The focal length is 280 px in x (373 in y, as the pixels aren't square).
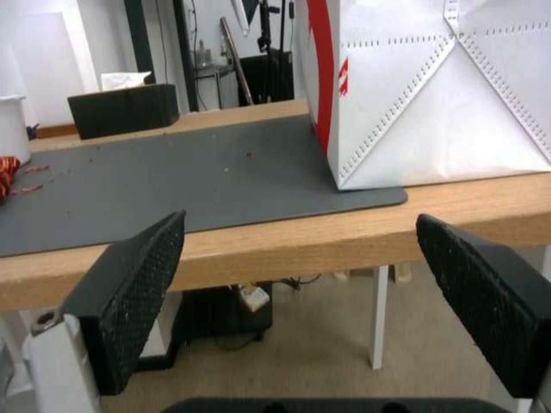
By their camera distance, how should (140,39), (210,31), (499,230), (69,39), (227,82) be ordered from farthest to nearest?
1. (210,31)
2. (227,82)
3. (140,39)
4. (69,39)
5. (499,230)

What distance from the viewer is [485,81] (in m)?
0.232

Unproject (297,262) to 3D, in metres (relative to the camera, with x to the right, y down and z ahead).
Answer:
(0.016, 0.030, 0.206)

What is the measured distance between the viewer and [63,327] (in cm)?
6.2

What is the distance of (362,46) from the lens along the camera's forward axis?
222mm

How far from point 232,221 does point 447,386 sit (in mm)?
1062

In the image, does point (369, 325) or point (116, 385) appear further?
point (369, 325)

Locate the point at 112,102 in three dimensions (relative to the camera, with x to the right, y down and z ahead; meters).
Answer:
(-0.391, -0.190, 0.662)

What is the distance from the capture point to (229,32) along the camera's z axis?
2.533 metres

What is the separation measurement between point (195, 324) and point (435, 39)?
119.5cm

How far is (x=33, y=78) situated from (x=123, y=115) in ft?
1.045

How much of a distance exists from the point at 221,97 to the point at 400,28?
1832mm

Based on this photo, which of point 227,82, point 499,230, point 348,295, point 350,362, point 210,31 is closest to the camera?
point 499,230

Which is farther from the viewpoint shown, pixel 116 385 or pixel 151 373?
pixel 151 373

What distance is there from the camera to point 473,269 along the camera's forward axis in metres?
0.086

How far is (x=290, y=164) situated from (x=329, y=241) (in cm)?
15.8

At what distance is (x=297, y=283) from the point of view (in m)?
1.459

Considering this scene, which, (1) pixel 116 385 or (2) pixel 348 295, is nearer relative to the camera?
(1) pixel 116 385

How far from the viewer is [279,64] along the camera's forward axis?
1858mm

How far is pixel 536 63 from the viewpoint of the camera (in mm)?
224

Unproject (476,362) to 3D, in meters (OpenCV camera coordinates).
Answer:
(0.740, 0.426, 1.017)

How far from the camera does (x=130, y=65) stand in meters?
0.966

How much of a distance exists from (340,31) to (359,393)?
3.270 ft
